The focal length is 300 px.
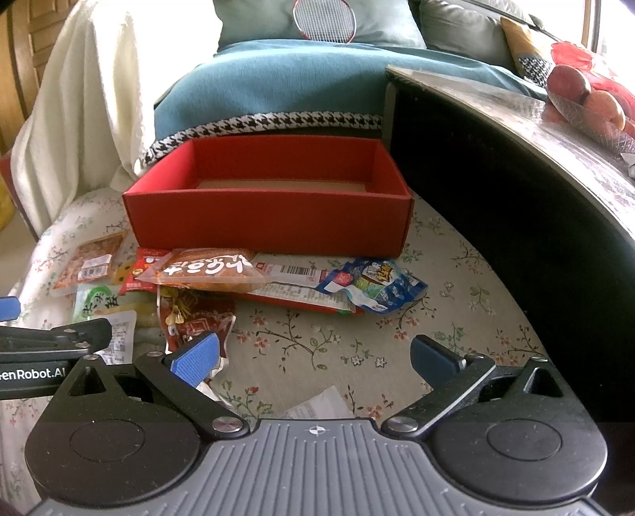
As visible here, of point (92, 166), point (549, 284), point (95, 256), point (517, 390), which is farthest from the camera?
point (92, 166)

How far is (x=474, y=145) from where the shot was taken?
0.864ft

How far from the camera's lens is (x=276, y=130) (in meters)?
0.39

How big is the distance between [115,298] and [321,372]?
0.23 meters

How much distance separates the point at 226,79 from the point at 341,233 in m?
0.27

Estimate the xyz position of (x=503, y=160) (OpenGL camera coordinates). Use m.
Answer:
(0.173, 0.100, -0.223)

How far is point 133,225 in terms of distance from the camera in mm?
255

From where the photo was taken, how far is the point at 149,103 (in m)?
0.28

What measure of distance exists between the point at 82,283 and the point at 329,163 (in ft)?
1.21

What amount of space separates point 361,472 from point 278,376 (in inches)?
8.29

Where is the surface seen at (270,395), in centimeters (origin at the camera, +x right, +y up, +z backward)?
(-4.0, -10.8, -23.0)

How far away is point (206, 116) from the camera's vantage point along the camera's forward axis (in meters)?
0.35

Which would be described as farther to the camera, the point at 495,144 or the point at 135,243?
the point at 135,243

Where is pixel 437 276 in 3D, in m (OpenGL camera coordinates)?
(0.138, -0.011, -0.323)

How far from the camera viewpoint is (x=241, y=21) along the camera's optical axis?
571mm

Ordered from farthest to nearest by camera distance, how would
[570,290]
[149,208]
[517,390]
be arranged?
[149,208]
[570,290]
[517,390]

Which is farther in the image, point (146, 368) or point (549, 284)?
point (549, 284)

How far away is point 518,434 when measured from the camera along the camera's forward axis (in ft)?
0.15

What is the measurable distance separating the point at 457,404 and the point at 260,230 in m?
0.24

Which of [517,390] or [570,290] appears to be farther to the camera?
[570,290]

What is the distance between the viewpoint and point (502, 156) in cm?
22.3

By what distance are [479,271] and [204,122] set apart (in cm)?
41.2

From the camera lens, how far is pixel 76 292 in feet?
0.86
